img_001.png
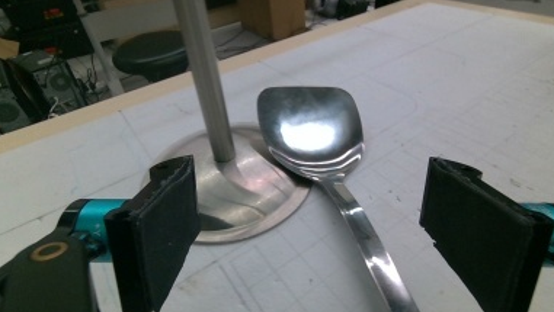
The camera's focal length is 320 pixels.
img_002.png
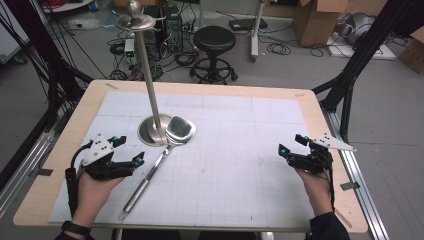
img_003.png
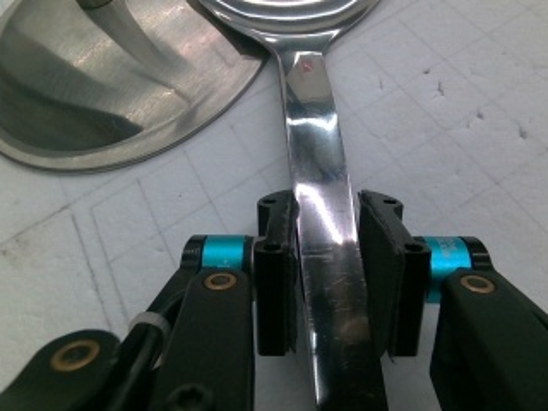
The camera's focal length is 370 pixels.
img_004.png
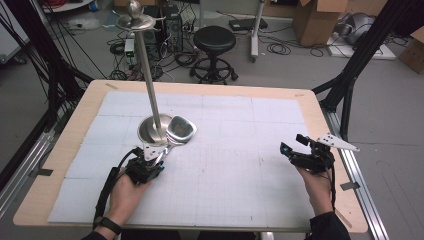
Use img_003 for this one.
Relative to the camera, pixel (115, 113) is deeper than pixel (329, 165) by 2 inches.
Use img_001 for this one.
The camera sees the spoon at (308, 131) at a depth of 11 inches.
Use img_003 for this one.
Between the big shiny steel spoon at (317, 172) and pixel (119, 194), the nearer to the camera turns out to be the big shiny steel spoon at (317, 172).
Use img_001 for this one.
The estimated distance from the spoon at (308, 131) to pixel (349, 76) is 6 inches.
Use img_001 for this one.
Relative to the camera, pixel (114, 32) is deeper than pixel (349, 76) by 55 inches.
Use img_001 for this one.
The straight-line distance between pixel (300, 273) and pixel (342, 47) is 15 inches.
